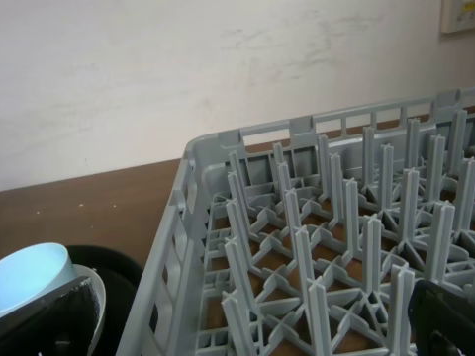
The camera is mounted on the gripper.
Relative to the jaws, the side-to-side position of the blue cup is 8 in to the left.
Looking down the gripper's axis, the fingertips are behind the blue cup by 6 in.
